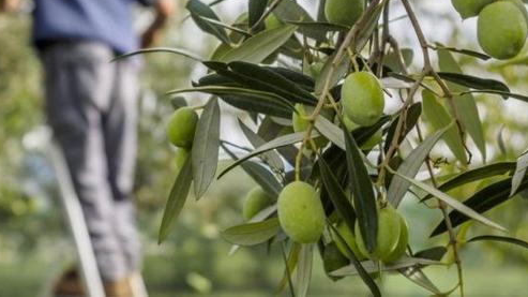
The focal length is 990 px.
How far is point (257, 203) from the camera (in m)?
0.673
